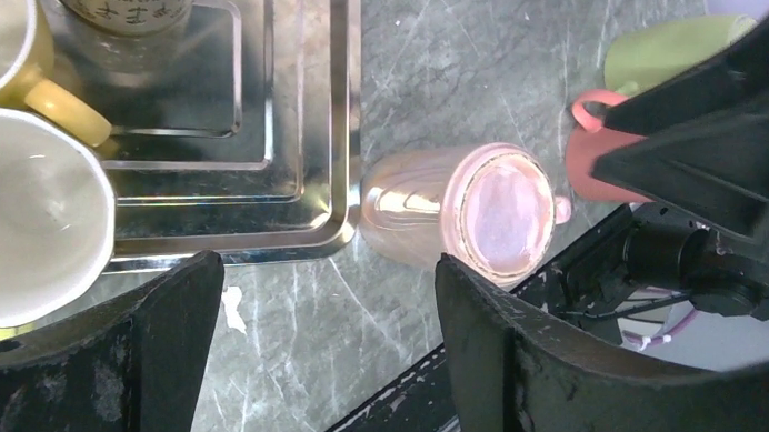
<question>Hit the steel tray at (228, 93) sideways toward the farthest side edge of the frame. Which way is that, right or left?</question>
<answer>right</answer>
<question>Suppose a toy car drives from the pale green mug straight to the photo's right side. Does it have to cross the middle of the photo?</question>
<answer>no</answer>
